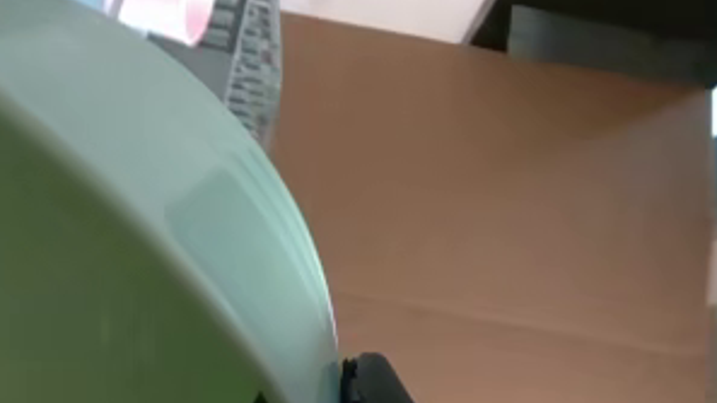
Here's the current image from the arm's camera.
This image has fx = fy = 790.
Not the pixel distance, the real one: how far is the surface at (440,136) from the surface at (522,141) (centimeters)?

12.4 cm

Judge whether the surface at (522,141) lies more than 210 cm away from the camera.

No

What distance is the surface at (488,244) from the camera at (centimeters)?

116.2 cm

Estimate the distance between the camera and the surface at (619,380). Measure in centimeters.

114.3 cm

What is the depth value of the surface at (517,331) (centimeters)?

114.4 cm

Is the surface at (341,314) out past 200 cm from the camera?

No

